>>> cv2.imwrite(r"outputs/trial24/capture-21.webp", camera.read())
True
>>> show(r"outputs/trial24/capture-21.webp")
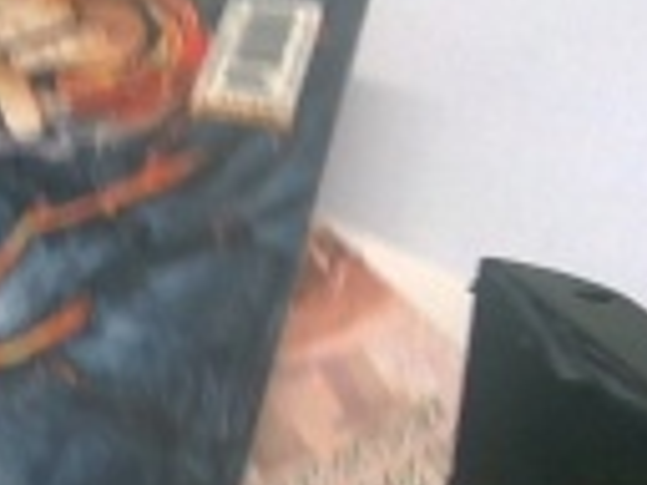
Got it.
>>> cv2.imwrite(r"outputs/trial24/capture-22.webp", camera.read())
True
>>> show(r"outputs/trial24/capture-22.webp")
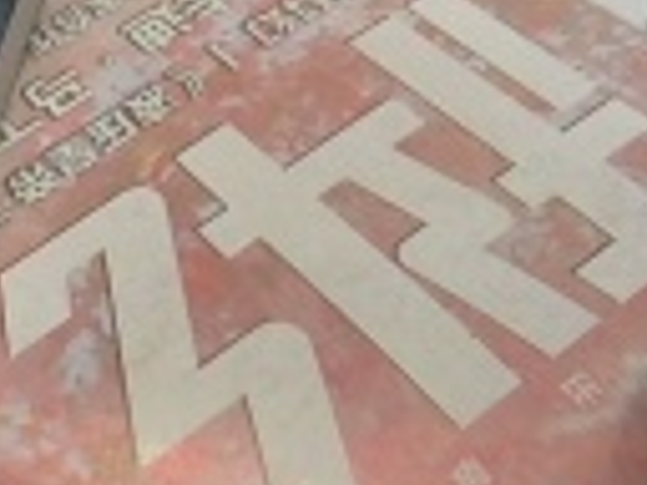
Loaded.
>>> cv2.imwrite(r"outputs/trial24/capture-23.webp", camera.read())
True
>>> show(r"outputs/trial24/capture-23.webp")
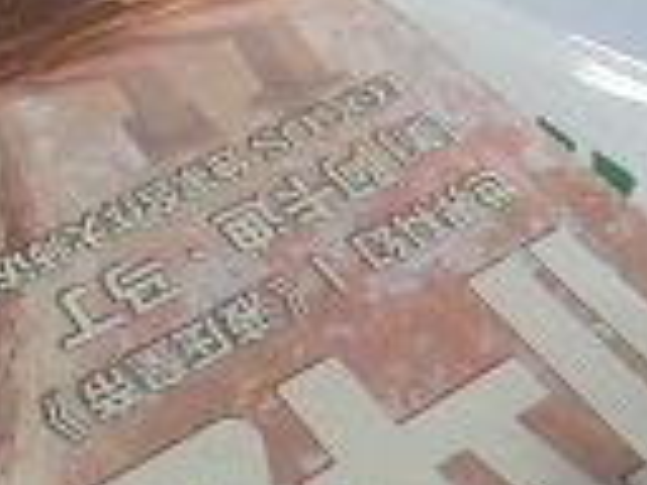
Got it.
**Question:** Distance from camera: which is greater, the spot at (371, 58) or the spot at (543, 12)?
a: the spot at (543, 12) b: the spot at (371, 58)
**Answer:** a

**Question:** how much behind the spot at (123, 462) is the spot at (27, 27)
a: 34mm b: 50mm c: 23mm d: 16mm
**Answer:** a

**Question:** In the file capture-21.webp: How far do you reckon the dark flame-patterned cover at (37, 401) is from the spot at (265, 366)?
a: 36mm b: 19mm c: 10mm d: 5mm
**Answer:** a

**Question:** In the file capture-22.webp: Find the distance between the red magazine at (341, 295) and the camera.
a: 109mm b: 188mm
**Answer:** a

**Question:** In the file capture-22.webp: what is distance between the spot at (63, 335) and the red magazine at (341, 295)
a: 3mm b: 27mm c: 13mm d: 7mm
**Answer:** b

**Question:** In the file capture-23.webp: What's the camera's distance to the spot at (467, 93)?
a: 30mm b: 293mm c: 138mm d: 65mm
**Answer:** c

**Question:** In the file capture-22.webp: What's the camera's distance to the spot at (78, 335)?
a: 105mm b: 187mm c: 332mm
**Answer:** a

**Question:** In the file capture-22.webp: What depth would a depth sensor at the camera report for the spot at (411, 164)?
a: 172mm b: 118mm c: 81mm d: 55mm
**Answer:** b

